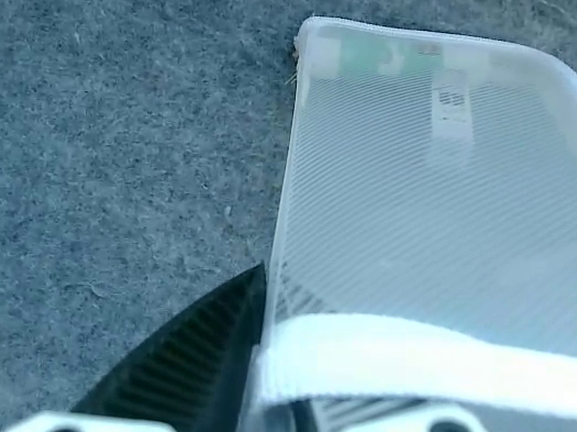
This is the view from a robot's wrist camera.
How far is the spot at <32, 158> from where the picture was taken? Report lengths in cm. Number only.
25.9
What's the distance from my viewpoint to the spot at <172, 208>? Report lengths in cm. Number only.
25.8
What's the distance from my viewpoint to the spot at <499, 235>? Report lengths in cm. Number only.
23.8
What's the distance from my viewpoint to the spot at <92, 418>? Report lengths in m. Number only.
0.078
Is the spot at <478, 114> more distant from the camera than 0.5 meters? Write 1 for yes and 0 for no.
0
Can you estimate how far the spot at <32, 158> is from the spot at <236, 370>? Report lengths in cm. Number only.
20.9
